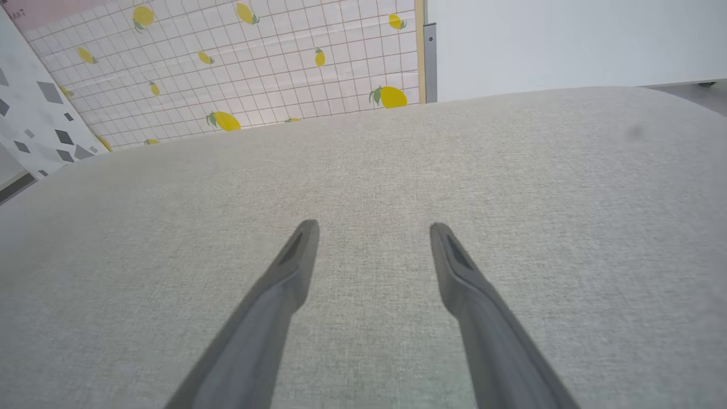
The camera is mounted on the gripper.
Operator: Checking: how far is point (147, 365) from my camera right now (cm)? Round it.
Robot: The distance between the camera and point (147, 365) comes out to 17 centimeters.
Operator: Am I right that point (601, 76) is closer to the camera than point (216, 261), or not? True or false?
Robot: False.
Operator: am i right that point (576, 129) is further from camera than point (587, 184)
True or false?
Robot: True.
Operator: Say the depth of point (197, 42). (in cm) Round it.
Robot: Point (197, 42) sits 81 centimeters from the camera.
